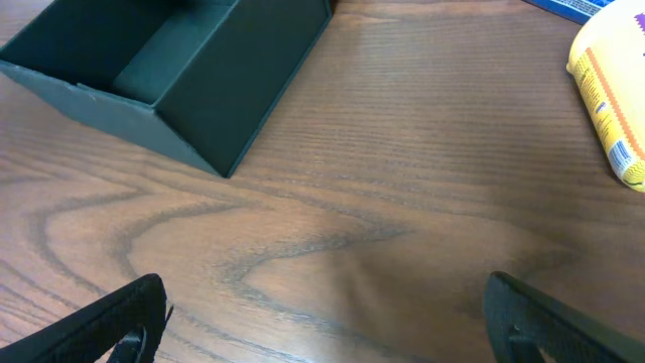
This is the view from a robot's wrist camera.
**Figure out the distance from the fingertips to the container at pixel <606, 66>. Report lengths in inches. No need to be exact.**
7

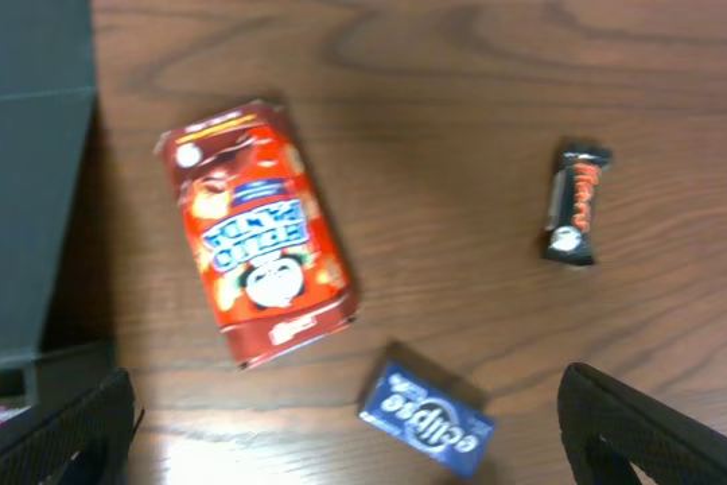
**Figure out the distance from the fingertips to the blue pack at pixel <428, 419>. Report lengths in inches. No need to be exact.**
8

